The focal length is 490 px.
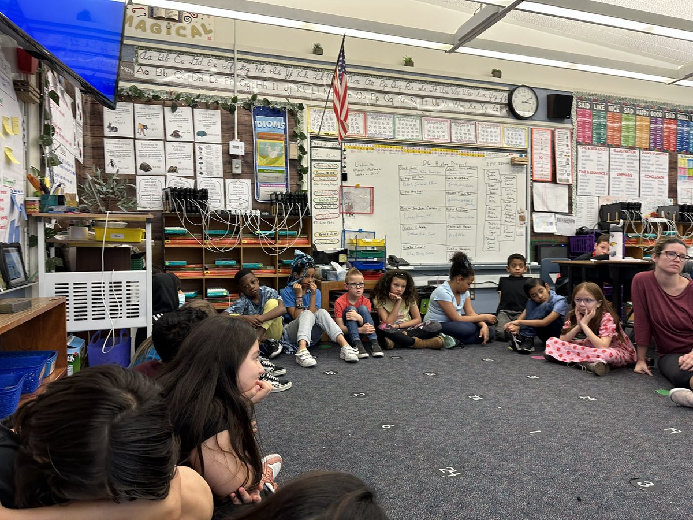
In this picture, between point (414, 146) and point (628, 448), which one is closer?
point (628, 448)

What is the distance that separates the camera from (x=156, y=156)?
4.92 meters

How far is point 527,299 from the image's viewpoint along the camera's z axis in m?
4.73

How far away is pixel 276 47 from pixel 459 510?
506 centimetres

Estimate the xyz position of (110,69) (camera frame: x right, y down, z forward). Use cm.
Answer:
(-170, -137, 351)

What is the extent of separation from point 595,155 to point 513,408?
5.15 meters

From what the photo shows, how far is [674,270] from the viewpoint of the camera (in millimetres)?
3043

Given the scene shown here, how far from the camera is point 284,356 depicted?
12.9 feet

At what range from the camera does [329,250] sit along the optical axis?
17.8ft

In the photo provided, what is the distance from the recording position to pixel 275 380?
3.02 meters

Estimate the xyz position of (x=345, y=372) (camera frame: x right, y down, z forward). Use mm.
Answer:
(-6, 779, 3375)

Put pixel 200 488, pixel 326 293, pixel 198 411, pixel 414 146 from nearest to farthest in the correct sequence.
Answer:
pixel 200 488
pixel 198 411
pixel 326 293
pixel 414 146

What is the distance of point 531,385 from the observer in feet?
10.0

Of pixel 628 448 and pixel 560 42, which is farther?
pixel 560 42

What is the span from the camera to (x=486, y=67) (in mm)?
6227

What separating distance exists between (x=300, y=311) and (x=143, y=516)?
3.40 m

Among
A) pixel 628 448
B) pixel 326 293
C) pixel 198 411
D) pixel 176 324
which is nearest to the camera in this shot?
pixel 198 411

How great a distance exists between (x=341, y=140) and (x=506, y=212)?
2.59 meters

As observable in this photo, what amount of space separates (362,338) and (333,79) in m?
2.47

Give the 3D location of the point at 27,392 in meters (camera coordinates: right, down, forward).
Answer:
(-1.21, 0.50, 1.86)

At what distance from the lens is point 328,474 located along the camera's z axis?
0.50 metres

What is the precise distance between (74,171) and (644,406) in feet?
14.6

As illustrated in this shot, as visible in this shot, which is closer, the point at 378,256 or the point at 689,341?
the point at 689,341
